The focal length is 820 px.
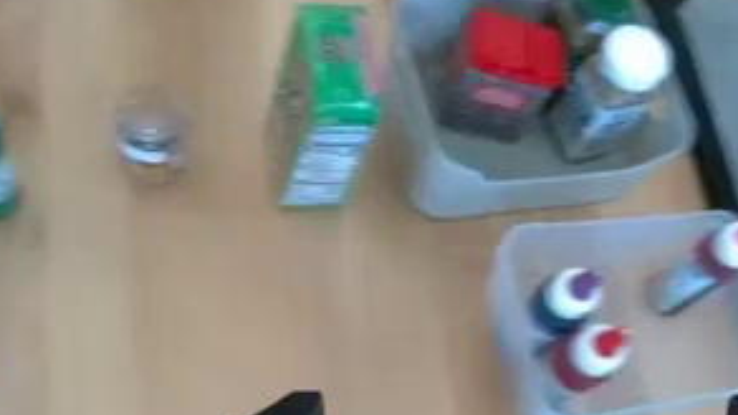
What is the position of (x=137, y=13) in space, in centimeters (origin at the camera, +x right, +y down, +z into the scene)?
(-15.7, -13.1, 60.0)

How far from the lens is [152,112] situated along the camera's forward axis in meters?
0.500

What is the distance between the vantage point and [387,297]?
0.539 metres

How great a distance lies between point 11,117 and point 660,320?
45.4 centimetres

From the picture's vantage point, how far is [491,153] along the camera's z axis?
0.605m

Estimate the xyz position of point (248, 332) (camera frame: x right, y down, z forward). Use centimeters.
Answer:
(-7.3, 7.8, 51.0)

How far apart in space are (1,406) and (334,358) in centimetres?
18.7

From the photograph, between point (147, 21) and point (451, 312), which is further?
point (147, 21)

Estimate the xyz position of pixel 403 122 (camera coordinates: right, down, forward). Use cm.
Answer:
(2.4, -5.5, 55.8)

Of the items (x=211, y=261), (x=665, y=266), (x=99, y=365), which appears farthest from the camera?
(x=665, y=266)

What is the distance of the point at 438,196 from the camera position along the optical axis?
0.543 metres

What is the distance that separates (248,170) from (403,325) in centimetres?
14.5

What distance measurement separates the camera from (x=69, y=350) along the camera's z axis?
48.4 centimetres

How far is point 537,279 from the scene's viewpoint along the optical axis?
1.847 ft

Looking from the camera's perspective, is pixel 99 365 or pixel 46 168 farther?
pixel 46 168

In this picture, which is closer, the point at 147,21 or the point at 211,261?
the point at 211,261

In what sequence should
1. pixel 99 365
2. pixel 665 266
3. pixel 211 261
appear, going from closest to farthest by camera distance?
pixel 99 365, pixel 211 261, pixel 665 266

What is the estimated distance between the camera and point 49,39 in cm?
57.5

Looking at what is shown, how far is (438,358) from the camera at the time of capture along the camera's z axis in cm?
52.7

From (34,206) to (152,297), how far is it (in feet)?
0.296

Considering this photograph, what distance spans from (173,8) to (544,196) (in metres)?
0.291

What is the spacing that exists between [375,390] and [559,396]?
0.115 m

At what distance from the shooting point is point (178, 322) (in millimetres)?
504
